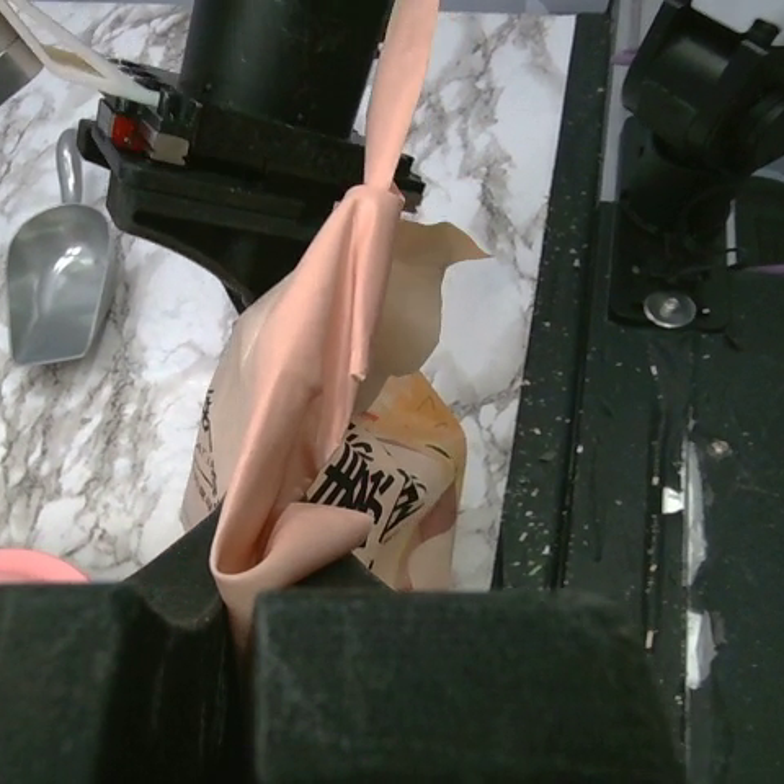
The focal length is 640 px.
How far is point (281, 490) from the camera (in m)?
0.099
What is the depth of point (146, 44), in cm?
65.4
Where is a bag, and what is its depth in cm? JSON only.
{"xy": [302, 383], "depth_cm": 9.9}
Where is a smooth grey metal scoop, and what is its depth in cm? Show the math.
Location: (59, 253)
Edges: (10, 246), (111, 246)
Size in pixels = 111 - 10 = 101 px
True size ≈ 7.3 cm
Depth = focal length * true size / size in pixels = 640 * 7.3 / 101 = 46.3 cm
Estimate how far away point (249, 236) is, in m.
0.178
